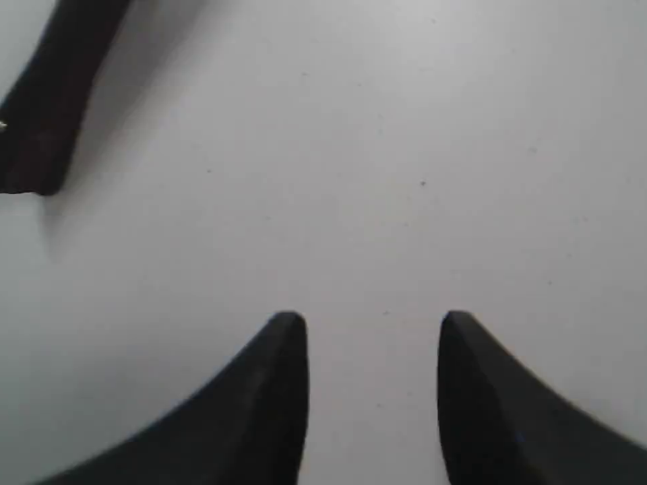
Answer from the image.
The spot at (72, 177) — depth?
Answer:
22.8 cm
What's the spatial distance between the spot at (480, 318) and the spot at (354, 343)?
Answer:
3.8 cm
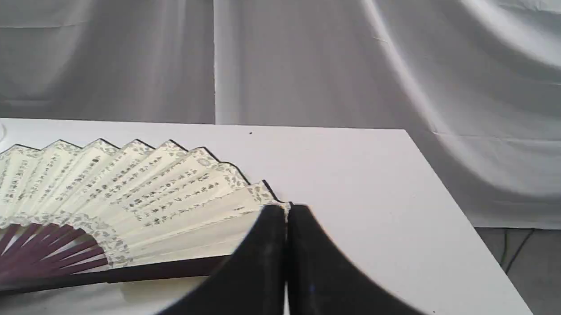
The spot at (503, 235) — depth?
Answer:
162.5 cm
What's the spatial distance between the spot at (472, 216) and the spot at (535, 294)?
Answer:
36.5 cm
